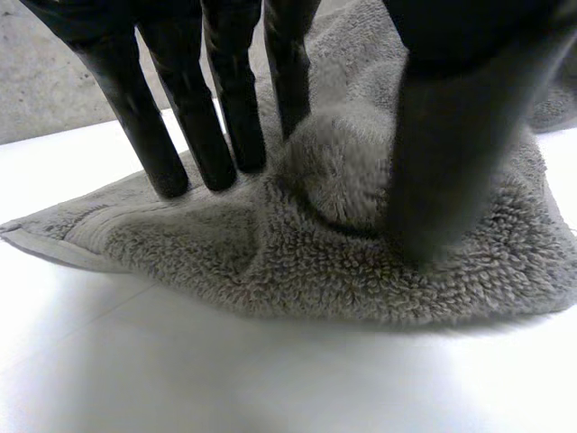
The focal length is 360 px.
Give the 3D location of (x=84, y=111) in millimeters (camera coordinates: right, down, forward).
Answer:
(-344, -181, 589)

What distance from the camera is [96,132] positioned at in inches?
20.58

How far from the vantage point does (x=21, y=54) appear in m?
0.512

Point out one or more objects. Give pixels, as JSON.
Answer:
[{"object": "towel", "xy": [270, 262]}]

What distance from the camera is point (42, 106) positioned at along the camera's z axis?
54.4 cm

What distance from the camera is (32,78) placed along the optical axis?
0.526 meters

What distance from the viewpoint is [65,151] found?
418 mm

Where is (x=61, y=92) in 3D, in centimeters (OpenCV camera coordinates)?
(-36.3, -20.3, 55.9)

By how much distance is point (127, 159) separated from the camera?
34.4cm

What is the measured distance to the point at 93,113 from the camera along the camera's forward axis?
0.600 metres

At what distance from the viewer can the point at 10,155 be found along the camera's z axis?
0.430 meters
